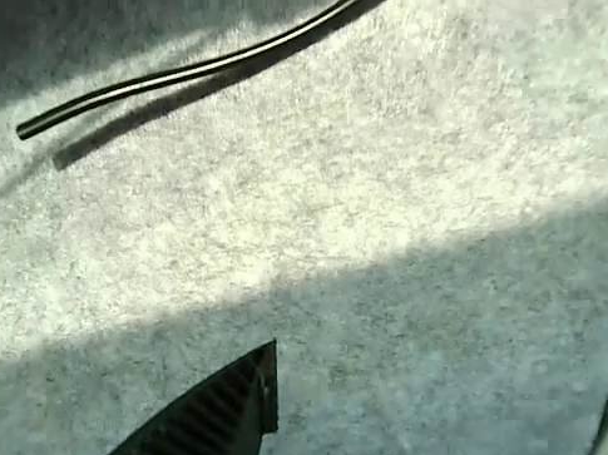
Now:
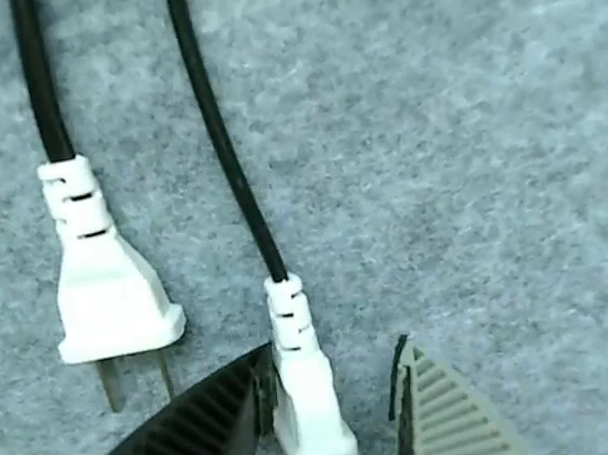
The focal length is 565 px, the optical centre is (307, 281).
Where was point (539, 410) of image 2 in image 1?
out of view
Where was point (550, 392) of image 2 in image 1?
out of view
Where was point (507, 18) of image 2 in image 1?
out of view
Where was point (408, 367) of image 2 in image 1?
on the gripper
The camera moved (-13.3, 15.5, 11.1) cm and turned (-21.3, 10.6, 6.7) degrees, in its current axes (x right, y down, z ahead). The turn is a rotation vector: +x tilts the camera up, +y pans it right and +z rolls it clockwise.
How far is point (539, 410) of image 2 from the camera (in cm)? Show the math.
Same point in image 1: out of view, so can't triangulate
Estimated depth ≈ 14.4 cm
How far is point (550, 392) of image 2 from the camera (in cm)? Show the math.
Same point in image 1: out of view, so can't triangulate
Estimated depth ≈ 14.2 cm
